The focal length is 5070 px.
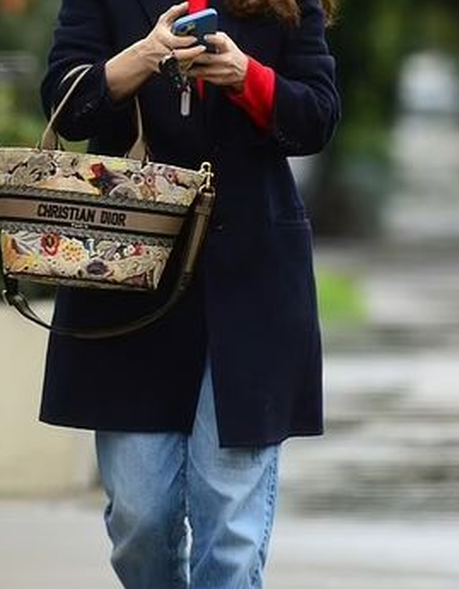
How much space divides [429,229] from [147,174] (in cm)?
5308

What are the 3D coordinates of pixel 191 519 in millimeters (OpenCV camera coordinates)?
(-78, 466, 10487)

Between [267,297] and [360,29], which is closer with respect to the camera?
[267,297]

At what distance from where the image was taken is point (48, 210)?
1000 cm

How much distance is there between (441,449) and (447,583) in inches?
248

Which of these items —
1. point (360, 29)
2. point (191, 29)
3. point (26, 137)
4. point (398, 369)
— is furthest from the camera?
point (360, 29)

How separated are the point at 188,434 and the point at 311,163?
4845 centimetres

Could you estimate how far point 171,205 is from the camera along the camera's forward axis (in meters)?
10.00

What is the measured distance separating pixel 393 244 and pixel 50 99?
148ft

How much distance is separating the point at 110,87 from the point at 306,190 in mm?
49292

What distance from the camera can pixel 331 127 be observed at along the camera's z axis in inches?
409

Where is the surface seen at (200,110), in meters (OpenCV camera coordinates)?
(-0.06, -0.38, 10.35)

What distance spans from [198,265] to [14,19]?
26.4 meters

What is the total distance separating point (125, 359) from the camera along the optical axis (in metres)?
10.4

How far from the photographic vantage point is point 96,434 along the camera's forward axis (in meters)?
10.6

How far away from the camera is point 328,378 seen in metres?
27.8

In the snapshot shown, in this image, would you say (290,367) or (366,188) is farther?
(366,188)

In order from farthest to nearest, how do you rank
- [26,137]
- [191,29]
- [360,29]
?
[360,29]
[26,137]
[191,29]

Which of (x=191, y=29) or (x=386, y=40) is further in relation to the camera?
(x=386, y=40)

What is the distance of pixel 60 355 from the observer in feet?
34.5

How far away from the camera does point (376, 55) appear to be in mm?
54249

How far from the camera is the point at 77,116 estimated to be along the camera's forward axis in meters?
10.2

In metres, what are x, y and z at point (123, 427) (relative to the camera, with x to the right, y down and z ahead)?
(-0.22, 0.27, 10.35)
